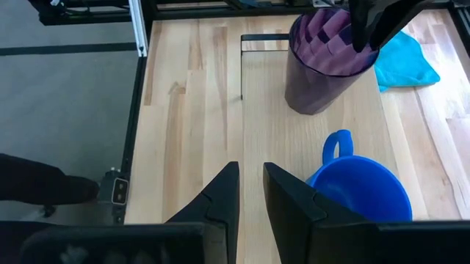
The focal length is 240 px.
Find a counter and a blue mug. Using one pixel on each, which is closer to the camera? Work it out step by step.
Counter: at (190, 110), depth ≈ 50.6 cm
Blue mug: at (360, 194), depth ≈ 25.5 cm
Depths: 25.5 < 50.6
Closer: blue mug
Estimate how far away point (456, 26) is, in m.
0.56
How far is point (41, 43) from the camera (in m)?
1.72
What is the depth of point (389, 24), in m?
0.22
